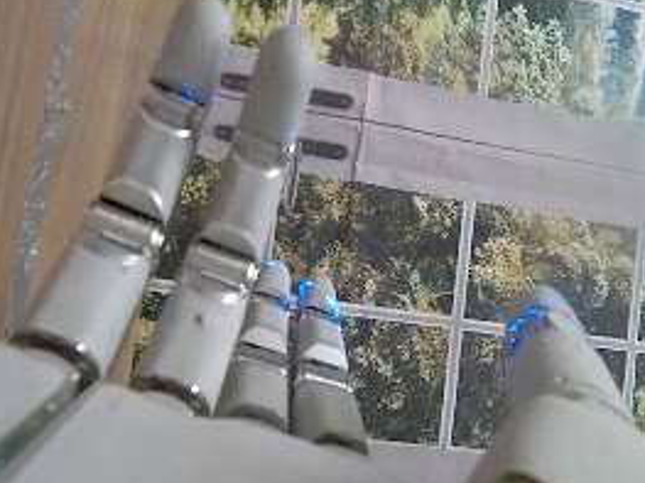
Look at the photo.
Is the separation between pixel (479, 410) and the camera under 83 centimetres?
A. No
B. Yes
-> B.
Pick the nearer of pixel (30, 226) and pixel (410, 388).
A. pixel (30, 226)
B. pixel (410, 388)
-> A.
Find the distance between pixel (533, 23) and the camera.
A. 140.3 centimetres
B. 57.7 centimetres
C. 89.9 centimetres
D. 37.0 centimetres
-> B.
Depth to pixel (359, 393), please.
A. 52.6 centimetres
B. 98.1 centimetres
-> A.
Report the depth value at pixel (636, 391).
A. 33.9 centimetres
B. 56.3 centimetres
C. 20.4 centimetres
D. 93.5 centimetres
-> B.
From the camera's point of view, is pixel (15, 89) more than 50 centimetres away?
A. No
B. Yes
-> A.
